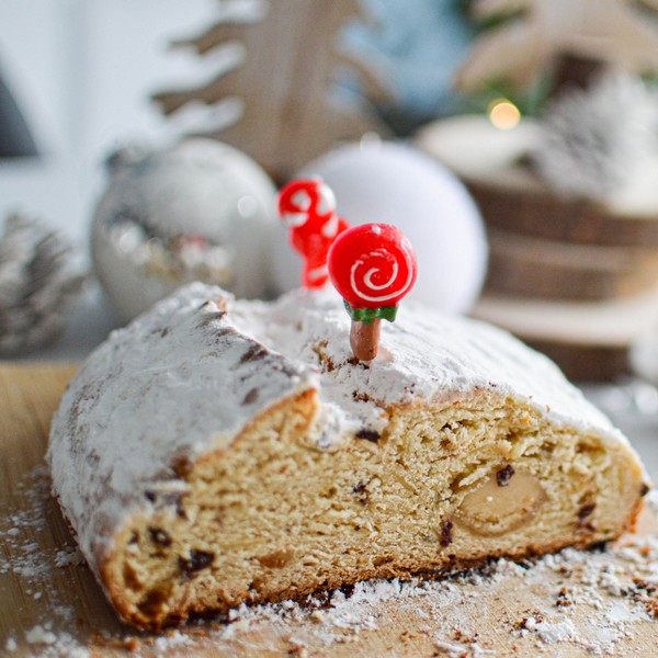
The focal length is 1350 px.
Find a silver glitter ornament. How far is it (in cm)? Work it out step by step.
Location: (182, 223)
Edge pixels: (92, 251), (274, 196)
Span in pixels = sqrt((274 - 92)**2 + (251 - 196)**2) = 190 px
Real span ~ 6.7 cm
Distance = focal length * real span / span in pixels = 1350 * 6.7 / 190 = 47.6 cm
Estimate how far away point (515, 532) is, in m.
0.37
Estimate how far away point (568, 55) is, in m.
0.58
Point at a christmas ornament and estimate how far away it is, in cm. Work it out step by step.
Location: (408, 210)
Edge pixels: (307, 166), (485, 262)
Span in pixels = sqrt((485 - 307)**2 + (262 - 166)**2) = 202 px
Real span ~ 7.1 cm
Distance = focal length * real span / span in pixels = 1350 * 7.1 / 202 = 47.5 cm
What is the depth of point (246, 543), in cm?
33.9
